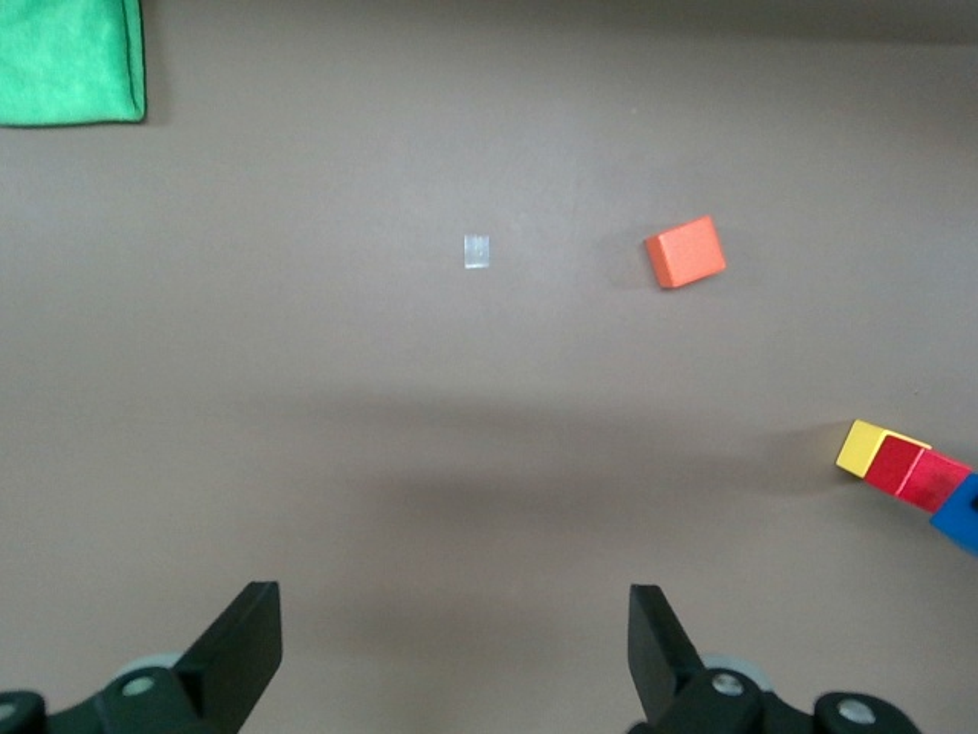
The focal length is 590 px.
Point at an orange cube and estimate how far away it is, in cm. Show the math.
Location: (683, 253)
Edges: (653, 265), (718, 242)
Apparent span = sqrt((718 - 653)^2 + (265 - 242)^2) = 69 px
True span ≈ 5.8 cm
Depth = focal length * true span / apparent span = 590 * 5.8 / 69 = 49.6 cm
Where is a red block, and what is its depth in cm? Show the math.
Location: (939, 474)
Edges: (922, 508), (948, 458)
Apparent span = sqrt((948 - 922)^2 + (508 - 458)^2) = 56 px
True span ≈ 4.6 cm
Depth = focal length * true span / apparent span = 590 * 4.6 / 56 = 48.5 cm
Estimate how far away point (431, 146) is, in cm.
54.9
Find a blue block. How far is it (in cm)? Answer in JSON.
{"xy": [955, 519], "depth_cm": 43.0}
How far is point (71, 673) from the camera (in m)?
0.638
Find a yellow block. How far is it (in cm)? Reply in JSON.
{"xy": [864, 439], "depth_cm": 56.0}
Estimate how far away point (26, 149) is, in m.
0.555
